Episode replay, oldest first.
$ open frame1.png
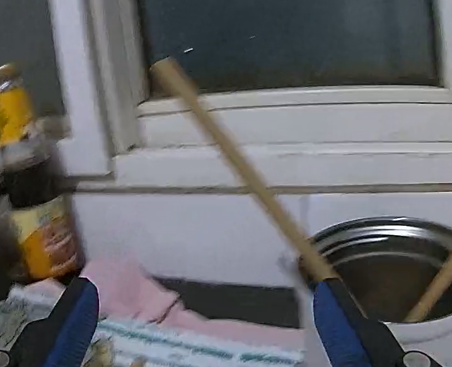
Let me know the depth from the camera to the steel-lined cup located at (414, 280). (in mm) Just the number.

189

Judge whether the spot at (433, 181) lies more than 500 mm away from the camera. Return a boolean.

false

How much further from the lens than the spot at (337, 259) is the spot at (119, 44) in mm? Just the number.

216

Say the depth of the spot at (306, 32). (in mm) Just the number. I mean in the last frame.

398

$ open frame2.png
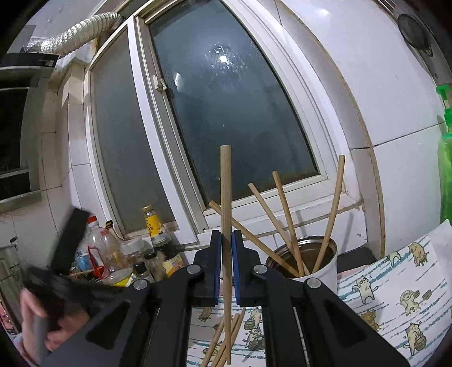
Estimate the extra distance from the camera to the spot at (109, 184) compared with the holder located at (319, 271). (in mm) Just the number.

463

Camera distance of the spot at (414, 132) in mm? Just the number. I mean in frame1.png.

363

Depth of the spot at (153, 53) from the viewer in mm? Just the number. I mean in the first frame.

456

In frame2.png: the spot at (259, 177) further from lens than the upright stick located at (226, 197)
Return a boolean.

true

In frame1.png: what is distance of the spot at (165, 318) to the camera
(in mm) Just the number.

328

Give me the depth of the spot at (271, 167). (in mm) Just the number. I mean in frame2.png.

457

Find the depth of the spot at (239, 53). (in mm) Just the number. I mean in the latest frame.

408

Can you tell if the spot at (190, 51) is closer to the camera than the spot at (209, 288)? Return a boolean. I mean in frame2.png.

false

